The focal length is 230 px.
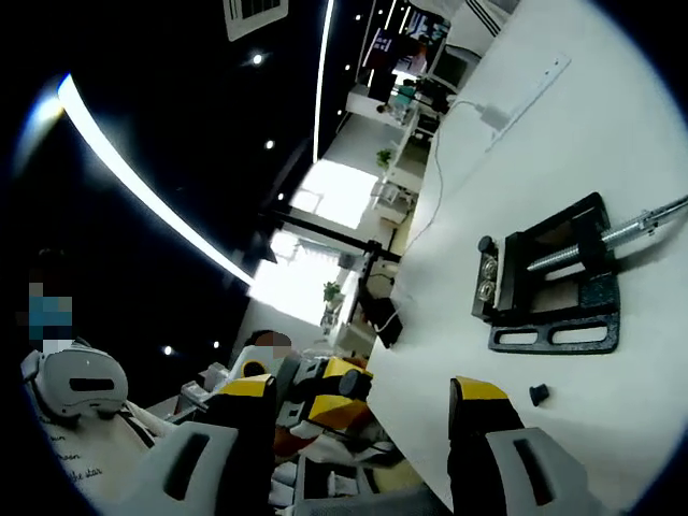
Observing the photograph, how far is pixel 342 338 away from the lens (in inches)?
80.05

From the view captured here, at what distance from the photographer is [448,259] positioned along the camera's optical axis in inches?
16.40

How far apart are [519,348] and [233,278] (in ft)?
13.62

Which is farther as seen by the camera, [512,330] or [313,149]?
[313,149]

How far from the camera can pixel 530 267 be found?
0.513 feet

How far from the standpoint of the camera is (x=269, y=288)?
417.8 cm

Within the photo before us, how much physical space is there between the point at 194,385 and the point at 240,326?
7.616ft

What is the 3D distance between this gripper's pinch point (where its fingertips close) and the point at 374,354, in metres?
0.55

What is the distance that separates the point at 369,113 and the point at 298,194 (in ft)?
8.06

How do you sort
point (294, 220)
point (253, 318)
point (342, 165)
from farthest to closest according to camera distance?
point (342, 165), point (253, 318), point (294, 220)

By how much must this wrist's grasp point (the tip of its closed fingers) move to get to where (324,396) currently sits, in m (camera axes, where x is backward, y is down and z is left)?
(-0.018, 0.026, 0.027)

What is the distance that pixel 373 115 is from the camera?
424.8 cm

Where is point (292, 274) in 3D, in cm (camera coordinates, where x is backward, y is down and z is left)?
(-424.5, 4.2, 121.1)

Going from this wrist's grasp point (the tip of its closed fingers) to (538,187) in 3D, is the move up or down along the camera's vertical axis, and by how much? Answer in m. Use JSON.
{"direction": "up", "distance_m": 0.168}

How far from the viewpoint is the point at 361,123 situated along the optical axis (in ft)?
16.00

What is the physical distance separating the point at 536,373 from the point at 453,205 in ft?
1.39

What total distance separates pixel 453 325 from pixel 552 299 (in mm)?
194

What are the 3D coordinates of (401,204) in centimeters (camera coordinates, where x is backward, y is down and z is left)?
(-416.3, -129.0, -85.7)

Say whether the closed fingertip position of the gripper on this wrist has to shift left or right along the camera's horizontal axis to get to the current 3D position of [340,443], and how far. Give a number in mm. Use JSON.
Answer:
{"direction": "left", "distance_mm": 75}

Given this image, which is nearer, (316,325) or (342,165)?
(316,325)

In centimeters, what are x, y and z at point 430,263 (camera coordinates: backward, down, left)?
(-50.6, -2.0, -17.0)

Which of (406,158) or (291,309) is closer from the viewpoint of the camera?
(406,158)

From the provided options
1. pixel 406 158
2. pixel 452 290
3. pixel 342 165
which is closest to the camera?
pixel 452 290

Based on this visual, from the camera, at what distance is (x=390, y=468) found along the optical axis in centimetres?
80.7

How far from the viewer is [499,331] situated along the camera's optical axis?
0.21 metres

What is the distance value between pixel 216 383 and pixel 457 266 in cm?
306.5

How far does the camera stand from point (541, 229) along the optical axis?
182mm
